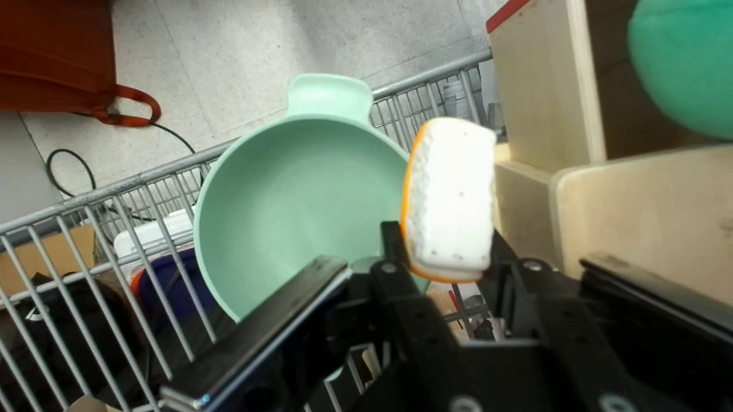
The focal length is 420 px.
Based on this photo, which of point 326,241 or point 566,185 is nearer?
point 566,185

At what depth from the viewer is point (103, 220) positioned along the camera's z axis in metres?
0.976

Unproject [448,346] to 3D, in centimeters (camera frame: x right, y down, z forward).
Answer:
(1.7, 2.9, 8.7)

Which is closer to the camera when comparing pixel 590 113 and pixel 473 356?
pixel 473 356

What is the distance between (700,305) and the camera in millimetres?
105

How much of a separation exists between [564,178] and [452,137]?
41mm

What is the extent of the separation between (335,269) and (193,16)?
0.954 m

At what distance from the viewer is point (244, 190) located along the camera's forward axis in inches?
8.44

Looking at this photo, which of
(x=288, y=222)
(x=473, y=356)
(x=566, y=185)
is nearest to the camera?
(x=473, y=356)

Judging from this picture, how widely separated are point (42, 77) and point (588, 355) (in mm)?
924

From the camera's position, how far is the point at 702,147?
0.456 feet

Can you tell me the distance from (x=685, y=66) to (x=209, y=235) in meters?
0.207

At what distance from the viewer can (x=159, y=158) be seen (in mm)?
960

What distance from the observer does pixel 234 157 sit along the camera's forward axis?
0.647 feet

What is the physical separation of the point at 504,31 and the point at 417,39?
2.406 feet

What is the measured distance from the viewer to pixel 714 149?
138mm

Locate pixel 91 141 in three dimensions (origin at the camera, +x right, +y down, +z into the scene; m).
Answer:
(-0.623, -0.148, 0.957)

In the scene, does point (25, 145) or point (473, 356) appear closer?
point (473, 356)

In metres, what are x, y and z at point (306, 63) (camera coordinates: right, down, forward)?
(-0.129, -0.309, 0.912)

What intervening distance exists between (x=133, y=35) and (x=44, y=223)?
436mm

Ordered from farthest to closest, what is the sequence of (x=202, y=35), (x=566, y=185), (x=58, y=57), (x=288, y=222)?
1. (x=202, y=35)
2. (x=58, y=57)
3. (x=288, y=222)
4. (x=566, y=185)

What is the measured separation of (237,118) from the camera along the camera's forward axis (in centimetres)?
93.8

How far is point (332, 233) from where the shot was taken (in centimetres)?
23.8
